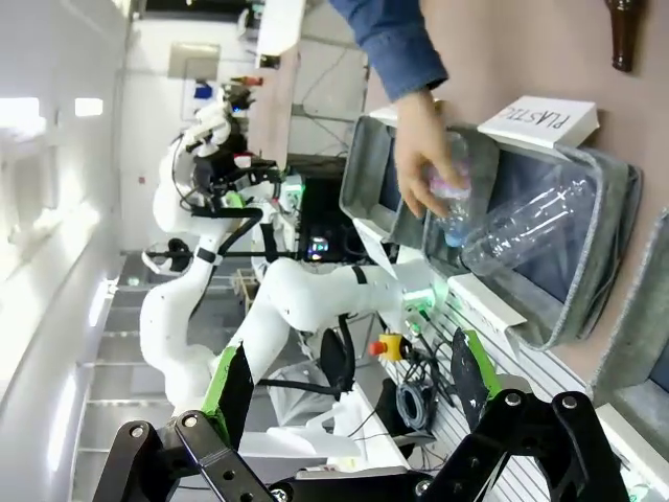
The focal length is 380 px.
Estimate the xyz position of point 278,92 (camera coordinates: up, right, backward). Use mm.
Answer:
(834, -284, -1792)

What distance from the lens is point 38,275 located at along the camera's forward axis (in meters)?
2.206

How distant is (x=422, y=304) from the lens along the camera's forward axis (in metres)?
0.893

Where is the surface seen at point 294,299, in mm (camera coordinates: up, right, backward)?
(-86, -83, -775)

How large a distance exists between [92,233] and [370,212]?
3.959 metres

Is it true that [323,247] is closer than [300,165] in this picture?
No

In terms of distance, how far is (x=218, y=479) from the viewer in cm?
7.6

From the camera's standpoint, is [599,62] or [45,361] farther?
[45,361]

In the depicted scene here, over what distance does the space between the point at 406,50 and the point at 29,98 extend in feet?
9.173

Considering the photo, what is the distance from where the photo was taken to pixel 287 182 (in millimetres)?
1836

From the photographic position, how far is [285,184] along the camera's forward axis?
1846 millimetres

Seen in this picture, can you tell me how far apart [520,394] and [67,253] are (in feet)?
12.228

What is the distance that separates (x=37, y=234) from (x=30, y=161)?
0.548 meters

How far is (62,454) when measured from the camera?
2.091m

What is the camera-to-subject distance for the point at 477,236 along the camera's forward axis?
1.695 ft

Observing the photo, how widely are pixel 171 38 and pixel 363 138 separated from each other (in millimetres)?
5198

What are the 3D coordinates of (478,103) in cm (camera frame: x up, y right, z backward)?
(25.7, 23.8, -56.7)

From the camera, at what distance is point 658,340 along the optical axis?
28.6 cm

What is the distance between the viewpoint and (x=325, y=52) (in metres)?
2.551

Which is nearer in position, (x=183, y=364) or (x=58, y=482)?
(x=183, y=364)

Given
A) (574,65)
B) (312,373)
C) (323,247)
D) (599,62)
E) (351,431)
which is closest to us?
(599,62)

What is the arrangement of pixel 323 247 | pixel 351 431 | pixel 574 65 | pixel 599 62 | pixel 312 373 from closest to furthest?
pixel 599 62 → pixel 574 65 → pixel 351 431 → pixel 323 247 → pixel 312 373

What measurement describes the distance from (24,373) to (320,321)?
92.21 inches
